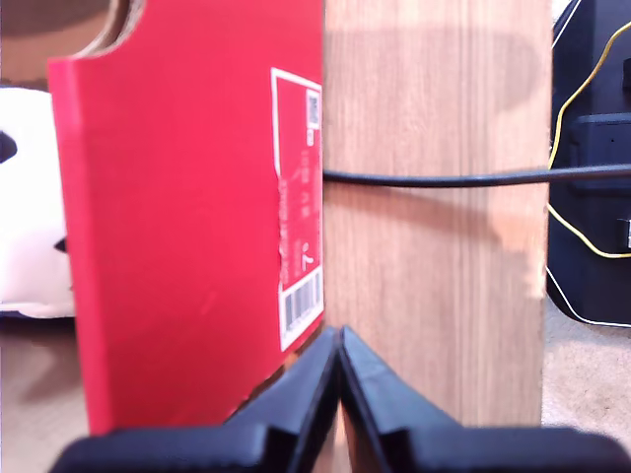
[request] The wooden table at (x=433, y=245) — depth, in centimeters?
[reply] 16.9
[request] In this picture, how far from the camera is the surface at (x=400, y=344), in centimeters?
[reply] 17.8
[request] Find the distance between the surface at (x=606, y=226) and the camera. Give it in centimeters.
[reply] 68.1
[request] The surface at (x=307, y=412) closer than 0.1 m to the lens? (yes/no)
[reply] yes
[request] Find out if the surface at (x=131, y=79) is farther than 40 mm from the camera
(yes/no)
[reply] yes
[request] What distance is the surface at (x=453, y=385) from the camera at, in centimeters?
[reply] 17.3
